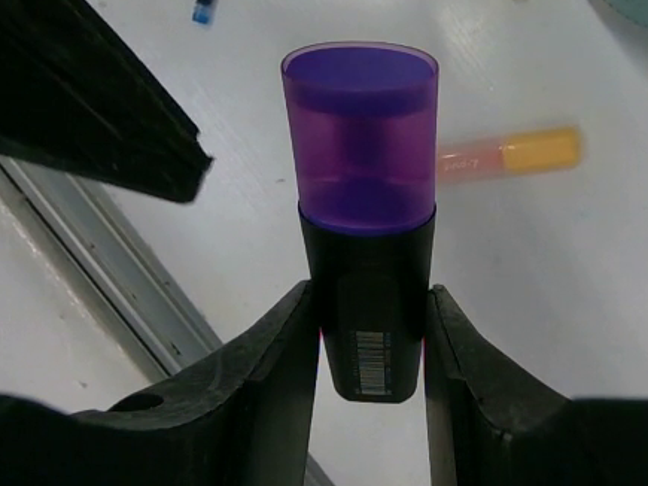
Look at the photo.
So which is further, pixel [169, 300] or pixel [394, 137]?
pixel [169, 300]
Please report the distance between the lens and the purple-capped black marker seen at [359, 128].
approximately 0.095 m
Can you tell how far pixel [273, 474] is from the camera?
approximately 0.088 m
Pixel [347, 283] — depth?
approximately 0.125 m
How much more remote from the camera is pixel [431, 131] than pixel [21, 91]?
approximately 0.023 m
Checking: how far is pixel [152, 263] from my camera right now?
approximately 0.433 m
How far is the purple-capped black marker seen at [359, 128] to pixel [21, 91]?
approximately 0.047 m
